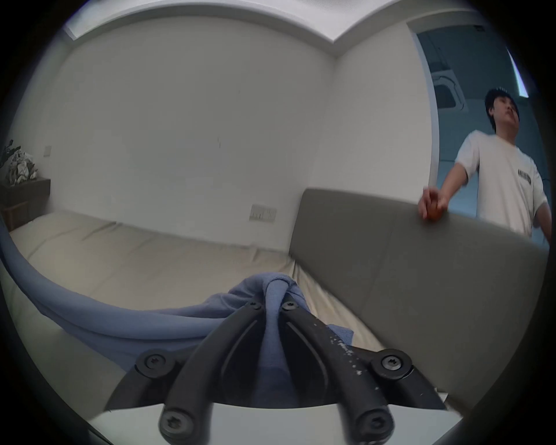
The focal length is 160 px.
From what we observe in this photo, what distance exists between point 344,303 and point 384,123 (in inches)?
33.20

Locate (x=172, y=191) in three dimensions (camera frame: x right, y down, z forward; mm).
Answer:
(-654, -192, 870)

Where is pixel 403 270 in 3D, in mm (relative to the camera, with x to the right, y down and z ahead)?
(383, 146, 396)

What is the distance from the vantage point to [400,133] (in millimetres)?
504

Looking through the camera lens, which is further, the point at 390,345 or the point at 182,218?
the point at 182,218

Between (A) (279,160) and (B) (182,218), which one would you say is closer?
(B) (182,218)

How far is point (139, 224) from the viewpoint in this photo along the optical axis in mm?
830

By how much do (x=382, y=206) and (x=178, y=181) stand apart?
3.495 ft

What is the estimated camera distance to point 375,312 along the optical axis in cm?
45.3

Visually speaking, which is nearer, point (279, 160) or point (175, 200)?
point (175, 200)

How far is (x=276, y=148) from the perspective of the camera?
3.365 ft

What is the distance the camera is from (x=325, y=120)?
3.480ft

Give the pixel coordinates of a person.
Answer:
(504, 187)

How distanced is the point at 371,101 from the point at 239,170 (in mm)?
888

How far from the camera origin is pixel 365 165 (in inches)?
27.42

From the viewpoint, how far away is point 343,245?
2.209ft

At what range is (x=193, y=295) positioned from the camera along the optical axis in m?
0.495

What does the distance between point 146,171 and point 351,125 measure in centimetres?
127.4
